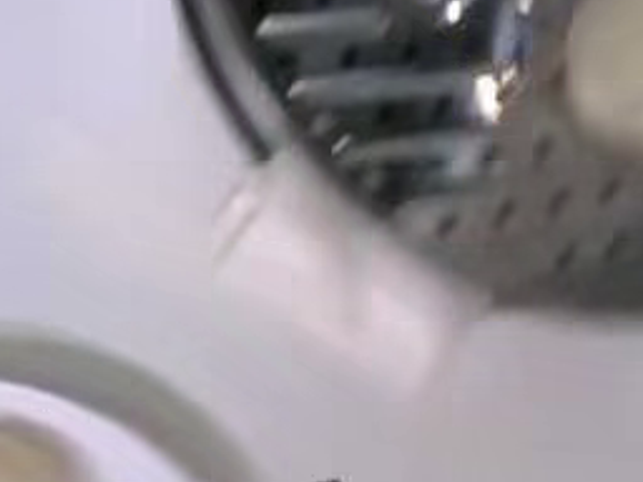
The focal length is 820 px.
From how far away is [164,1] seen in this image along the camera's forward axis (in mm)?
455

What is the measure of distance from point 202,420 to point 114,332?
65 mm

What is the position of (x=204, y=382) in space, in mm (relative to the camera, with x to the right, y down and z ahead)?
(-61, 77, 455)

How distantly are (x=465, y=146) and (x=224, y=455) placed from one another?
0.23 meters

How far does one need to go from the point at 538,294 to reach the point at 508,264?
1.05 inches

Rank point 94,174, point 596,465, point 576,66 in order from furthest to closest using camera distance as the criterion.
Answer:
point 596,465 → point 94,174 → point 576,66

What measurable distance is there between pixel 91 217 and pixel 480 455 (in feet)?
0.83

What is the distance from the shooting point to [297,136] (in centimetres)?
32.0

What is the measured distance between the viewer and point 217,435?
1.495ft

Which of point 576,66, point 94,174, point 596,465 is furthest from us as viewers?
point 596,465

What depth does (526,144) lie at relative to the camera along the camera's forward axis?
13.26 inches

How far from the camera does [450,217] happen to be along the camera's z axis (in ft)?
1.09

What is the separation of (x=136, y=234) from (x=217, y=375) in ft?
0.28

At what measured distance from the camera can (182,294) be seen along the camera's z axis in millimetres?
454

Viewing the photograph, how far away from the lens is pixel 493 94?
335 mm

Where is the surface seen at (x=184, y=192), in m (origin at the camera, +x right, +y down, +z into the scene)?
(-0.069, -0.025, 0.455)

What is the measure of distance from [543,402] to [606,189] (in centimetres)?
18.9

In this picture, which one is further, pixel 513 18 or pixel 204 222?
pixel 204 222

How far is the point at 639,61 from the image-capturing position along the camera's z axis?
0.30 metres

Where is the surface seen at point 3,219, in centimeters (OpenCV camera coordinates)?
(-15.4, -0.9, 44.1)

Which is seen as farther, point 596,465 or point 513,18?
point 596,465

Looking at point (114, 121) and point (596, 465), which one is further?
point (596, 465)

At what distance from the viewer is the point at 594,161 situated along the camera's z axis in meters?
0.34
